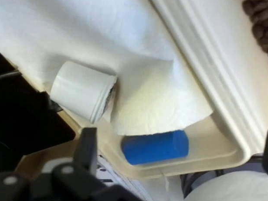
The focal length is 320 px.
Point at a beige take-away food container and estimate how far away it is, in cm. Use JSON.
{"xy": [217, 93], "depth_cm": 23.4}
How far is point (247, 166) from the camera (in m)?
0.282
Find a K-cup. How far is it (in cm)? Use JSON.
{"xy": [82, 91], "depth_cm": 21.6}
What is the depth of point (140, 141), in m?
0.325
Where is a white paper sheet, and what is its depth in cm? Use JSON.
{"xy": [100, 23], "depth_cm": 19.3}
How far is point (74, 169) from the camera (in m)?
0.116
